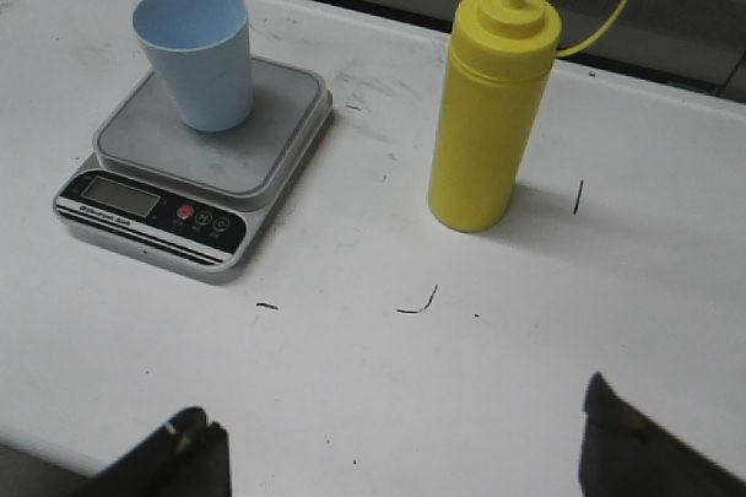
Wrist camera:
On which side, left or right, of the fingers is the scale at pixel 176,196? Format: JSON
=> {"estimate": "left"}
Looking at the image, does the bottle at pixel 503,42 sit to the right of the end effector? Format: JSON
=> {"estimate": true}
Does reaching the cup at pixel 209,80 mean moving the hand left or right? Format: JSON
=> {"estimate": "left"}
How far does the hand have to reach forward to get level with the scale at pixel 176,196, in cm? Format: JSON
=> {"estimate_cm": 33.9}
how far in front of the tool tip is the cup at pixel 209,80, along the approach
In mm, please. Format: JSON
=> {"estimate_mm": 332}
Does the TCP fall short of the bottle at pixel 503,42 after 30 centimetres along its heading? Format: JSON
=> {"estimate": false}
